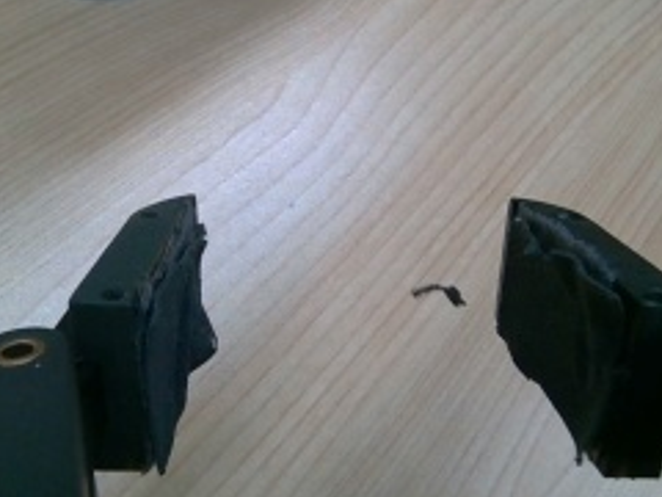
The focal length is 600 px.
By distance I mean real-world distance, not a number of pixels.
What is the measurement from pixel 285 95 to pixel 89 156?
0.204ft

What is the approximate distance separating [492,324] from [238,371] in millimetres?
76

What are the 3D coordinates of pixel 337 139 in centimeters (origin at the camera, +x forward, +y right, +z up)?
(18.5, 0.2, 3.4)

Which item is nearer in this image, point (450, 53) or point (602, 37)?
point (450, 53)

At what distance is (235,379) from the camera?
152 mm

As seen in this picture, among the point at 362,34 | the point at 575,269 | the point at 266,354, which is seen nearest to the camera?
the point at 575,269

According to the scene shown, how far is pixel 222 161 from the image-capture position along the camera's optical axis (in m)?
0.171

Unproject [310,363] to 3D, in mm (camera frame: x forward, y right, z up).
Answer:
(159, -6, -30)

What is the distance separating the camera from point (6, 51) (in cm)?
16.4

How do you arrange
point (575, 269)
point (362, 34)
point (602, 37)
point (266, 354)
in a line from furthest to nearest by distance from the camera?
point (602, 37) → point (362, 34) → point (266, 354) → point (575, 269)

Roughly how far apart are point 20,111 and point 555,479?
0.178 metres

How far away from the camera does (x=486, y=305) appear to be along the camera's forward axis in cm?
18.0

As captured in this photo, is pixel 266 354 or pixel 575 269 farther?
pixel 266 354

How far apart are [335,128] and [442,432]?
94 millimetres

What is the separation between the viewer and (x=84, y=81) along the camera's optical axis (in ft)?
0.550

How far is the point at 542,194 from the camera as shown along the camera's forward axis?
20.1cm

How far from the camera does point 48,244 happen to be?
0.149 metres

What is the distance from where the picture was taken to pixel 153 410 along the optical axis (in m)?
0.074

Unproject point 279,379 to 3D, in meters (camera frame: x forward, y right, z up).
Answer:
(0.155, -0.013, -0.034)

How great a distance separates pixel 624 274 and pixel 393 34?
0.150 metres

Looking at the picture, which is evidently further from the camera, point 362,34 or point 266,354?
point 362,34

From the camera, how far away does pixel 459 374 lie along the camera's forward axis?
170 millimetres

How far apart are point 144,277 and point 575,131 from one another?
0.601 feet
